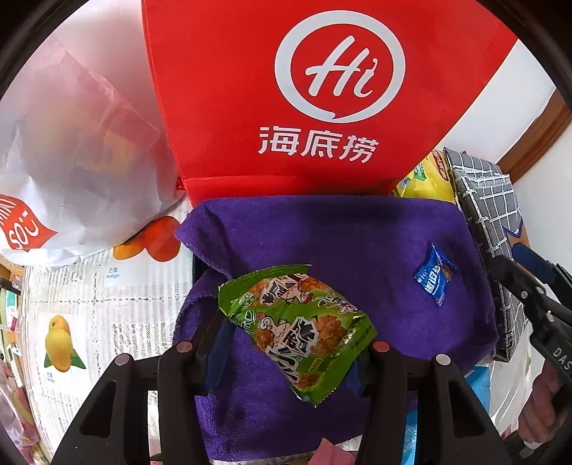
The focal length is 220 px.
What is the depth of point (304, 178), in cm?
18.8
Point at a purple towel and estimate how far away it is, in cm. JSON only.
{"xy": [340, 236], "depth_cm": 21.6}
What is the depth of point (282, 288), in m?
0.10
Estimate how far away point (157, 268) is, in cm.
18.3
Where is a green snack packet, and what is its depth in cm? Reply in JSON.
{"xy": [300, 326], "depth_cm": 8.6}
